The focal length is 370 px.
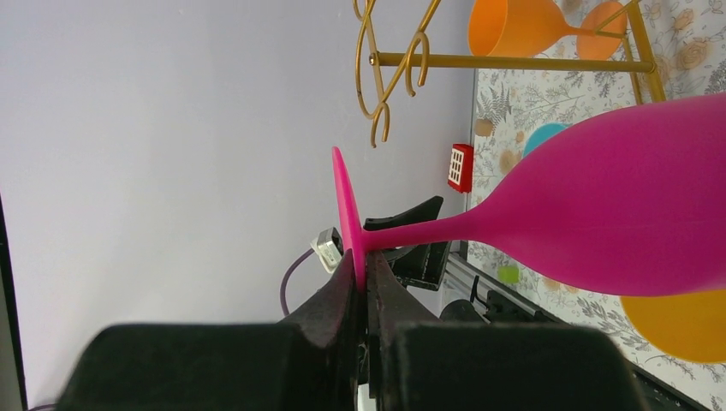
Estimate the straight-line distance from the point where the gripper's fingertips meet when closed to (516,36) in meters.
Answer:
0.378

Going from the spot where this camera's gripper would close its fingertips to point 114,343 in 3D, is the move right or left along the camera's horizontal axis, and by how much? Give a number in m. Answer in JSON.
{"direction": "left", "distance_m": 0.022}

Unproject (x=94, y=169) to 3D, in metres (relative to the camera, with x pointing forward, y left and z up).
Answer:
(0.712, 0.529, 0.079)

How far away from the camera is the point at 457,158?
830 millimetres

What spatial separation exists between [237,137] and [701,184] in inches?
30.10

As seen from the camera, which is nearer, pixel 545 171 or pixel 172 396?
pixel 172 396

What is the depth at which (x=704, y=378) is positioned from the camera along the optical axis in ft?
1.206

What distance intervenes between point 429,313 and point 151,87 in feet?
2.637

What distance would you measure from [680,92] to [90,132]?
912 millimetres

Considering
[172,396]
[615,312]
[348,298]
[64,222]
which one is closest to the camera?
[172,396]

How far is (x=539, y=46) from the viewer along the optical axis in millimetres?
436

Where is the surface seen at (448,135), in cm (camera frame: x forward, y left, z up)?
(87.1, -19.2, 17.4)

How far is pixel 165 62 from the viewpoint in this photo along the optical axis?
70.7 centimetres

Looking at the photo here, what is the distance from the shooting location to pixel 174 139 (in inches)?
28.98

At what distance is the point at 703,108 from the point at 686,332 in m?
0.207

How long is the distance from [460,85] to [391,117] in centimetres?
18.2

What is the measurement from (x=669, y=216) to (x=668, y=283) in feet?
0.082

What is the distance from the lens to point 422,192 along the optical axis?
882 millimetres

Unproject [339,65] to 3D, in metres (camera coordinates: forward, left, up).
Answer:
(0.785, 0.057, 0.306)

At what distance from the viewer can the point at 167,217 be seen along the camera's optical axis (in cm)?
76.1

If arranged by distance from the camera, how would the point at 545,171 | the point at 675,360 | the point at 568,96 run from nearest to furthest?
the point at 545,171
the point at 675,360
the point at 568,96

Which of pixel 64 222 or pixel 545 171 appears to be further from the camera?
pixel 64 222

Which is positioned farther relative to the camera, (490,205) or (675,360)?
(675,360)

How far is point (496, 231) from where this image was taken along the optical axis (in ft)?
0.429

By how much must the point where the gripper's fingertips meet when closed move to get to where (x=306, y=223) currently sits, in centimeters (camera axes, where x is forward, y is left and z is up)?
(68.2, 13.5, -1.2)

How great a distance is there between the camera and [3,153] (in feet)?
2.215

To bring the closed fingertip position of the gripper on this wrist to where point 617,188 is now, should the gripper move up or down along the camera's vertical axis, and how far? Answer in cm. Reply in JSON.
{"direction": "up", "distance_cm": 2.5}
